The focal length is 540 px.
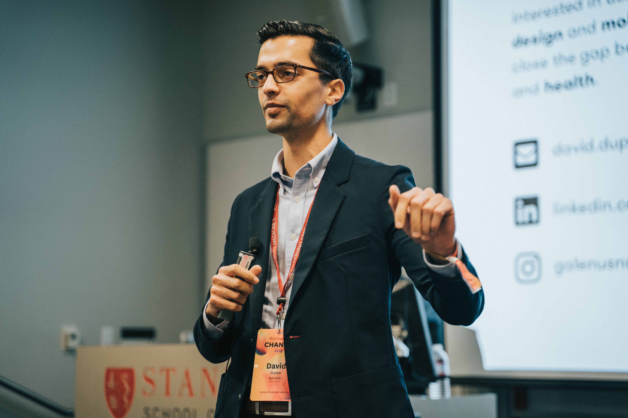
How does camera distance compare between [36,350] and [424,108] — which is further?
[424,108]

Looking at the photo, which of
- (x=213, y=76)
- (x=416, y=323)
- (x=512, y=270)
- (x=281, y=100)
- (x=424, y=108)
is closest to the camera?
(x=281, y=100)

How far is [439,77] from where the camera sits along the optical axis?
330 cm

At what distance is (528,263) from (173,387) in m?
1.89

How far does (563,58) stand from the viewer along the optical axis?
2844mm

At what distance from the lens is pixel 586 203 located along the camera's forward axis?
2705 mm

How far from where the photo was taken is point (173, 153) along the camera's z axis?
14.6 feet

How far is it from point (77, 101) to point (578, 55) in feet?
10.1

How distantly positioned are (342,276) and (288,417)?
31cm

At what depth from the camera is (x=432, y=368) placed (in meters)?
2.36

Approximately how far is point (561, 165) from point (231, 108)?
9.37 ft

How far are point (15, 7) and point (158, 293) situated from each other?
2163mm

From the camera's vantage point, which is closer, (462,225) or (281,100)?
(281,100)

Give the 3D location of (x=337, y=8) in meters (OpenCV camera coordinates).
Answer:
(0.17, -1.43, 3.79)

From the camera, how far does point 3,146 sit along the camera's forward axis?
9.95 ft

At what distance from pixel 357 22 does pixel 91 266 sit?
256 cm

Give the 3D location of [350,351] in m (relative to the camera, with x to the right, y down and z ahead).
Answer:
(0.07, 0.28, 1.07)

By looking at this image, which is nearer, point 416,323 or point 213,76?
point 416,323

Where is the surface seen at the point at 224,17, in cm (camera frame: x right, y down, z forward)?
(-80, -172, 481)

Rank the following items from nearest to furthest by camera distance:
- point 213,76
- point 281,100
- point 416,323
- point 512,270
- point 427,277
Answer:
point 427,277, point 281,100, point 416,323, point 512,270, point 213,76

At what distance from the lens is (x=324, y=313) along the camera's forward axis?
1114 millimetres

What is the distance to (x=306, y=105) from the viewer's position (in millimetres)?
1284

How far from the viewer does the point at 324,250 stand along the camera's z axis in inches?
45.1
